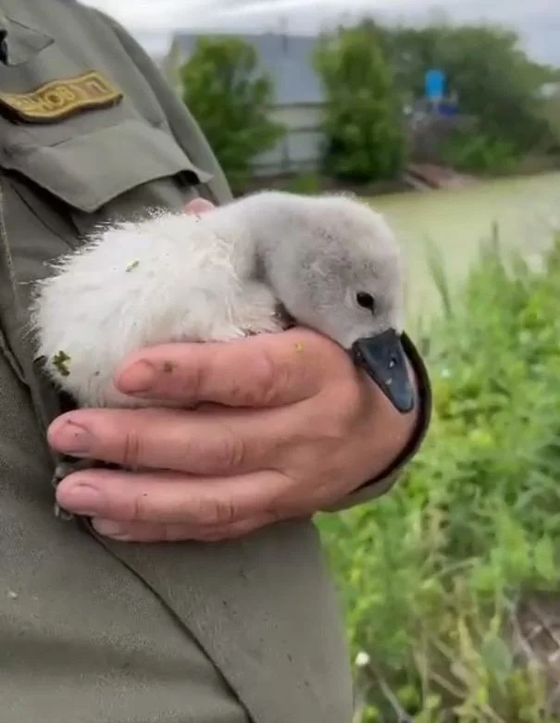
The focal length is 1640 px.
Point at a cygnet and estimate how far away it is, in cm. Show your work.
Location: (223, 289)
Edge pixels: (31, 311), (401, 267)
Size in the image = √((401 − 31)² + (311 − 267)²) = 373 px
Physical size ≈ 17.0 cm
Depth = focal length × physical size ÷ size in the image = 1640 × 17.0 ÷ 373 = 74.7 cm
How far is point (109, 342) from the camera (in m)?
0.706
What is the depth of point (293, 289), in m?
0.764
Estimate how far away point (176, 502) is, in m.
0.709
